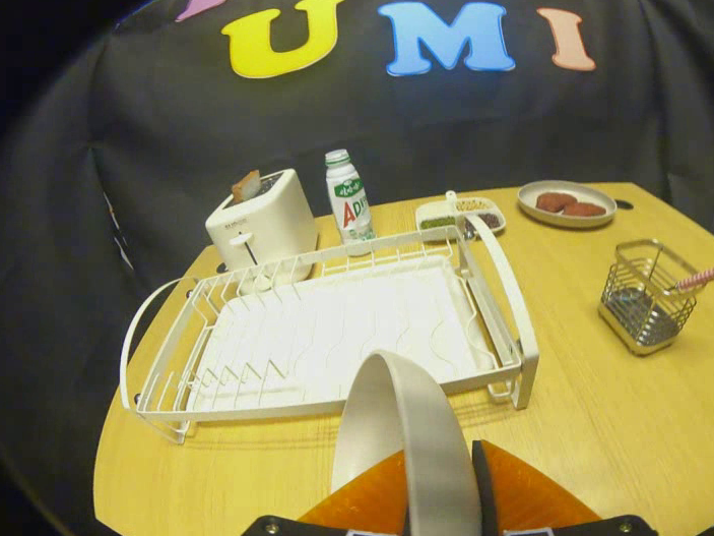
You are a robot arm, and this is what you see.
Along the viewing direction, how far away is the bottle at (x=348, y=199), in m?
0.489
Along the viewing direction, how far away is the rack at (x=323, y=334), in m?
0.381
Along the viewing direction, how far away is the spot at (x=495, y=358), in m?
0.279
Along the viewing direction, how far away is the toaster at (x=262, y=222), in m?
0.439
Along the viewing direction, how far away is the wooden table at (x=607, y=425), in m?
0.178
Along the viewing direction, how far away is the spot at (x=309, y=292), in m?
0.467
